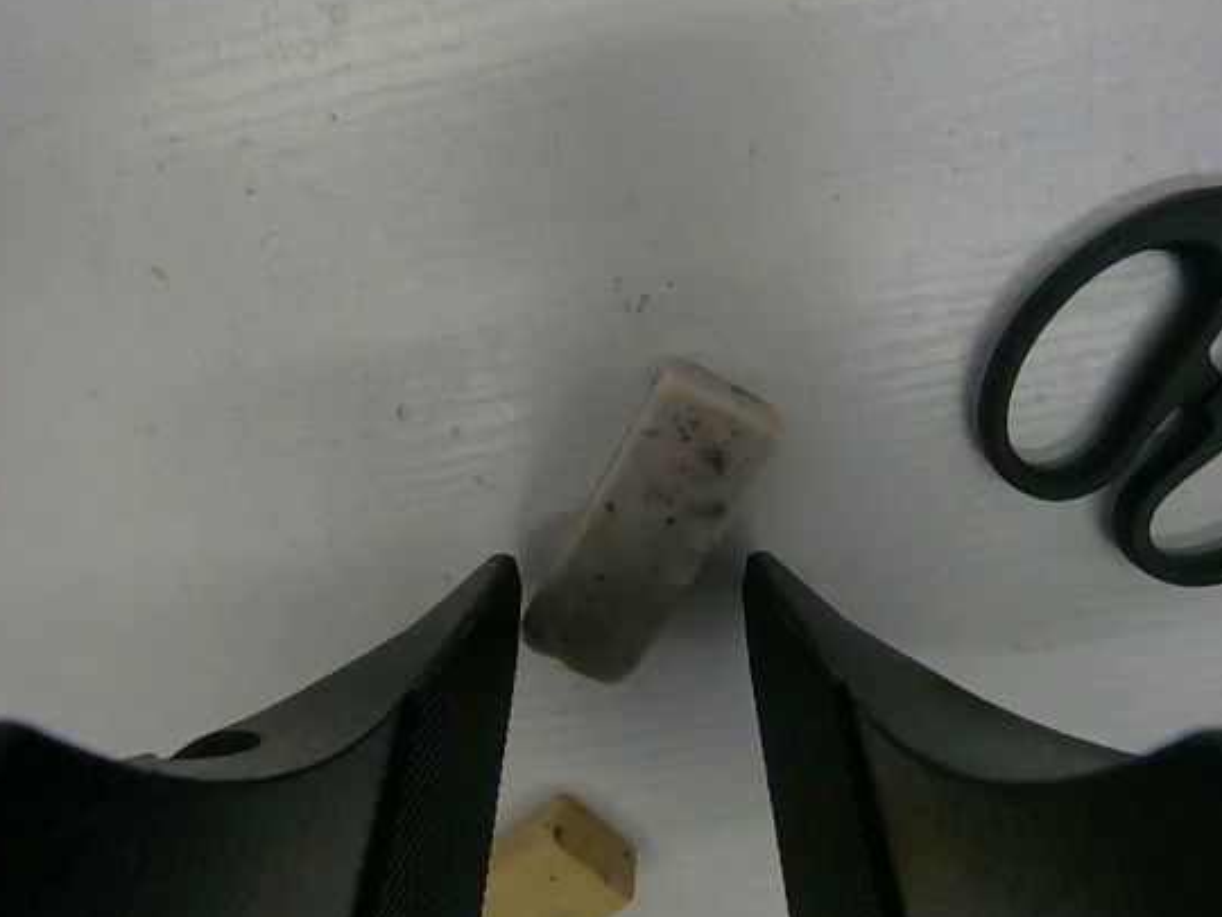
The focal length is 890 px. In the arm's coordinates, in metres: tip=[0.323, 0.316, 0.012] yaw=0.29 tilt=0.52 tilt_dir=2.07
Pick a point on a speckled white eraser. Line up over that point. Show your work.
Speckled white eraser: at (700, 440)
Going straight down, the gripper lands at: (631, 560)
Offset right in the picture ~ 0.012 m
Offset up in the picture ~ 0.025 m
Picture right, in the arm's axes = (cos(yaw), sin(yaw)) = (cos(0.29), sin(0.29)) = (0.958, 0.286)
Picture up, in the arm's axes = (-sin(yaw), cos(yaw)) = (-0.286, 0.958)
Move = offset right * picture right + offset up * picture up = 0.012 * (0.958, 0.286) + 0.025 * (-0.286, 0.958) = (0.004, 0.027) m
New position = tip + move = (0.323, 0.316) + (0.004, 0.027) = (0.327, 0.343) m
Distance to move = sqrt(0.004**2 + 0.027**2) = 0.027 m
Lined up to begin with (within 0.02 m)? 0.027 >= 0.02, so no
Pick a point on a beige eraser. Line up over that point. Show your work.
Beige eraser: at (564, 870)
Going straight down, the gripper lands at: (631, 560)
Offset right in the picture ~ -0.011 m
Offset up in the picture ~ -0.061 m
Picture right, in the arm's axes = (cos(yaw), sin(yaw)) = (cos(0.29), sin(0.29)) = (0.958, 0.286)
Picture up, in the arm's axes = (-sin(yaw), cos(yaw)) = (-0.286, 0.958)
Move = offset right * picture right + offset up * picture up = -0.011 * (0.958, 0.286) + (-0.061) * (-0.286, 0.958) = (0.007, -0.062) m
New position = tip + move = (0.323, 0.316) + (0.007, -0.062) = (0.330, 0.254) m
Distance to move = sqrt(0.007**2 + (-0.062)**2) = 0.062 m
Lined up to begin with (within 0.02 m)? 0.062 >= 0.02, so no
